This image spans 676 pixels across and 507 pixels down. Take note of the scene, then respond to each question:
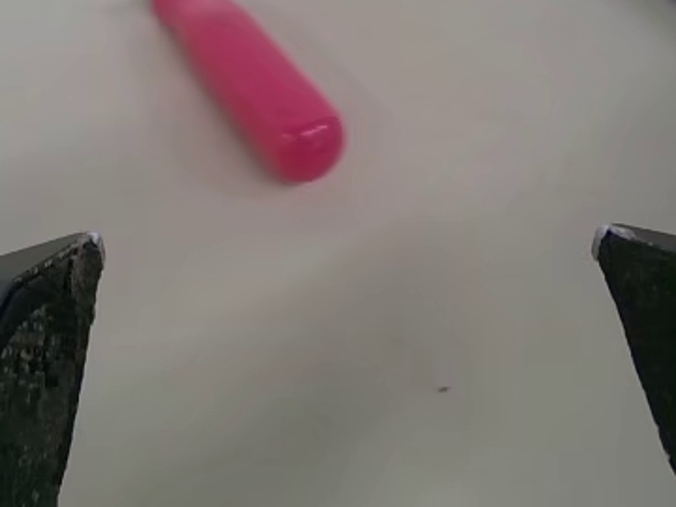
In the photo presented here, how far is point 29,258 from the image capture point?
0.084 meters

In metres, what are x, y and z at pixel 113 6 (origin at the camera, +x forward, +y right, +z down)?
(0.210, -0.067, -0.073)

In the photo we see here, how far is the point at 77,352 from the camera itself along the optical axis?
0.092 meters

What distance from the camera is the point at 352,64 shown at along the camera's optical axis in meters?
0.204

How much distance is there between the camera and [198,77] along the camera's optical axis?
0.651 ft

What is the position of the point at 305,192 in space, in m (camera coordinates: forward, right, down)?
(0.179, -0.008, -0.015)

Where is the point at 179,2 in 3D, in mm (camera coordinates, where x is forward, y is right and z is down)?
(199, -44, -70)

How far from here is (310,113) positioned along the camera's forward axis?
0.178 m

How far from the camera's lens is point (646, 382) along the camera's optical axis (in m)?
0.097

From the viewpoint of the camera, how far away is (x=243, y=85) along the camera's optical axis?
0.183 metres

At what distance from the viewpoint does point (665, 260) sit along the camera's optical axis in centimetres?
8.9

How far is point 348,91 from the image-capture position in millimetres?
199
